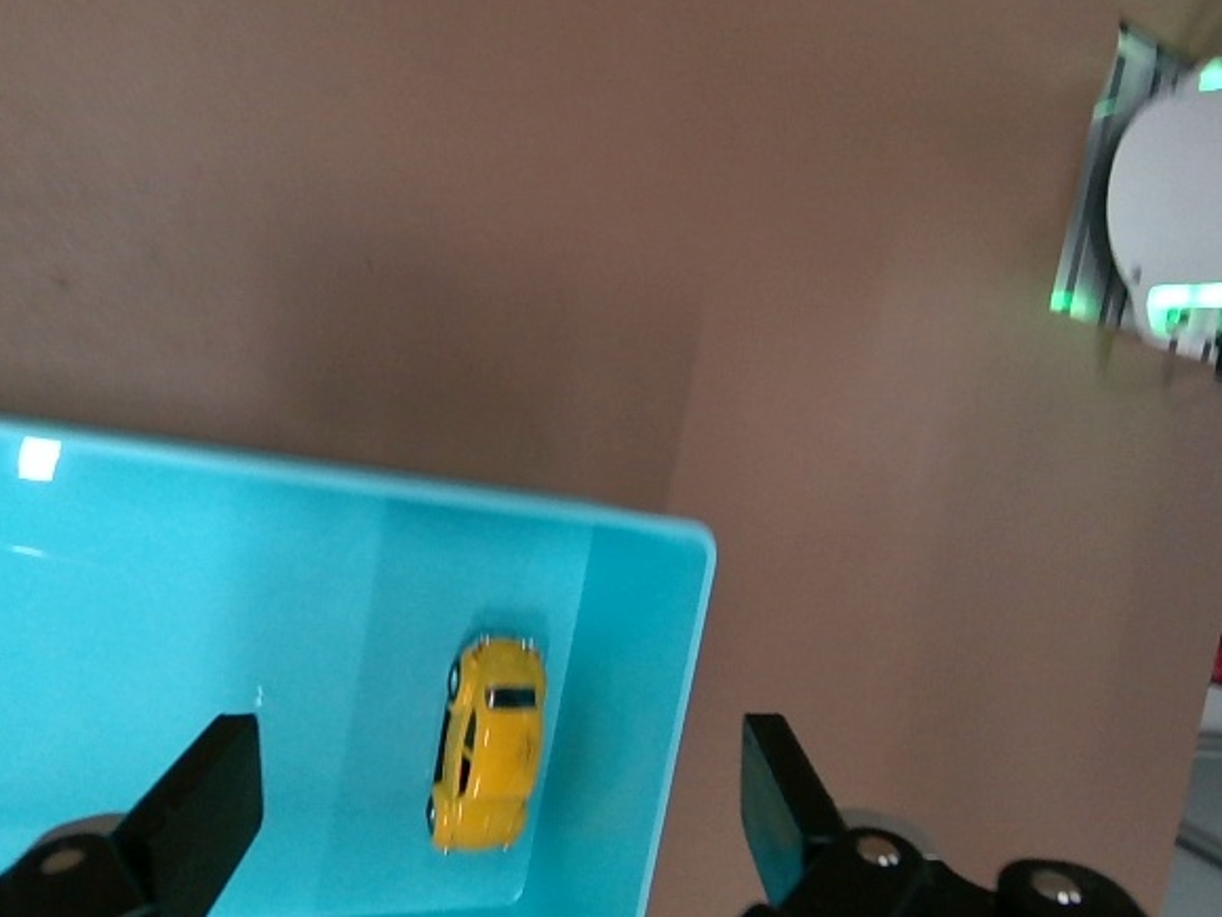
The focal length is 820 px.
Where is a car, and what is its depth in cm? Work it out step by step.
Location: (487, 743)
Edges: (474, 851), (509, 636)
Size in pixels = √((509 − 474)² + (851 − 636)²) = 218 px
Physical size ≈ 10.4 cm
Depth = focal length × physical size / size in pixels = 820 × 10.4 / 218 = 39.1 cm
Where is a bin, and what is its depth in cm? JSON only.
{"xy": [129, 601], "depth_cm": 34.7}
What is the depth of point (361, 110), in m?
0.366
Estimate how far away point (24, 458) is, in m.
0.328
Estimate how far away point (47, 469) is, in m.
0.331
